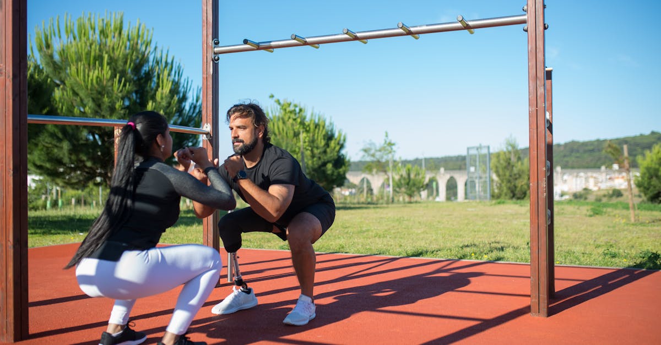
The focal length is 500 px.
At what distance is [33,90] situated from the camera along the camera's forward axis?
1273 centimetres

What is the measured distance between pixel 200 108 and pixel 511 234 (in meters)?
12.4

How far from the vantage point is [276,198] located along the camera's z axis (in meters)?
3.08

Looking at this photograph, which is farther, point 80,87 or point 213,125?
point 80,87

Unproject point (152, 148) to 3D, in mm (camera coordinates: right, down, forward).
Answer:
(-897, -119, 2504)

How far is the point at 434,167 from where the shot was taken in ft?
179

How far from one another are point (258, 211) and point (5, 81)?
1616 millimetres

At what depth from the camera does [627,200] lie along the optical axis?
33.9m

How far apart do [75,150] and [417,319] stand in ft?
50.1

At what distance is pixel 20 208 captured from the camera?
2824 millimetres

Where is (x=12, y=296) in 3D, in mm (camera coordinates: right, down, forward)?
(-1773, 692, 2777)

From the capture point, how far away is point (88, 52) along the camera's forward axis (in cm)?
1611

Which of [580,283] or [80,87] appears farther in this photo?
[80,87]

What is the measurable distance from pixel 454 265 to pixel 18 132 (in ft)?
15.2

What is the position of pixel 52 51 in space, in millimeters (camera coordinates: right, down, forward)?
(-9085, -3944, 16266)

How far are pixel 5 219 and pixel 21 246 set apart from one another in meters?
0.17

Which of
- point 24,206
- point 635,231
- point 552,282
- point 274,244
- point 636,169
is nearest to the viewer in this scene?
point 24,206

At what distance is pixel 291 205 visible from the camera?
3658mm

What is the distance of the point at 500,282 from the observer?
4.77 meters

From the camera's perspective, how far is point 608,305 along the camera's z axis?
381cm

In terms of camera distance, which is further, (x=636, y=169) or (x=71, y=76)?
(x=636, y=169)

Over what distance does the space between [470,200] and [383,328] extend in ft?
97.9

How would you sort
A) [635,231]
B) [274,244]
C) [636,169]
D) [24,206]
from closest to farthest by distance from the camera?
[24,206] → [274,244] → [635,231] → [636,169]
